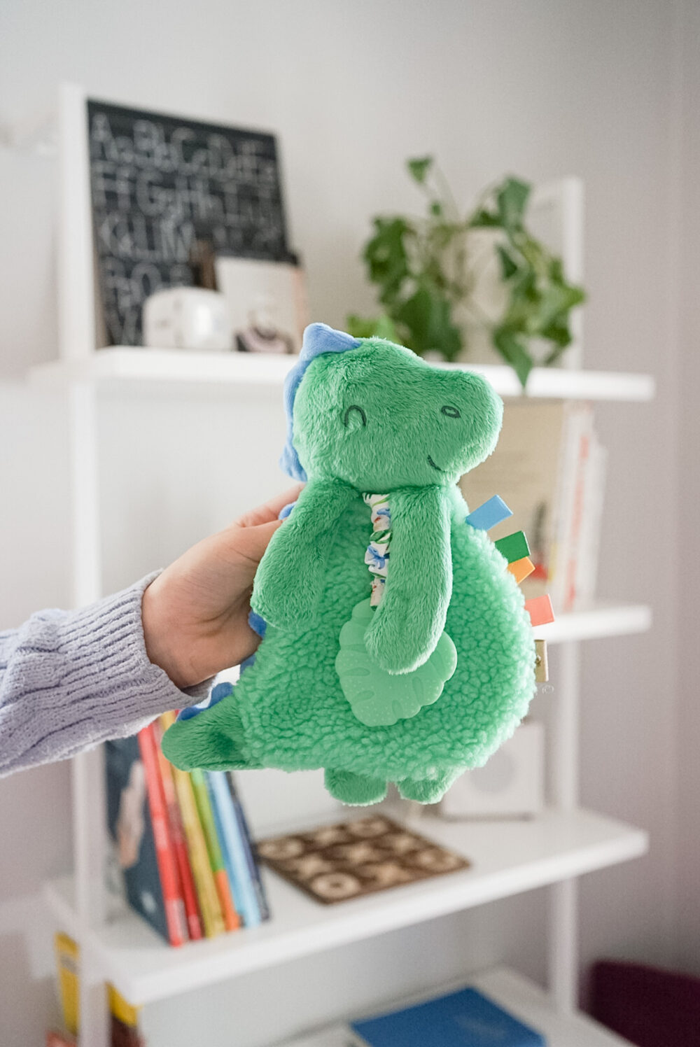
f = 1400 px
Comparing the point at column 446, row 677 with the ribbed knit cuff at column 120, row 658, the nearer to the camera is the point at column 446, row 677.
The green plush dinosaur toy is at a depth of 744 millimetres.
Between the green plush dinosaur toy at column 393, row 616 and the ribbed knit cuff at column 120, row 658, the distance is 221 millimetres.
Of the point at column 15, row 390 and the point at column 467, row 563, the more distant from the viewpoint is the point at column 15, row 390.
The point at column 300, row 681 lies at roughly 782 millimetres from the camera.
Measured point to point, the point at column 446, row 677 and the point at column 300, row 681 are 83 millimetres apart.
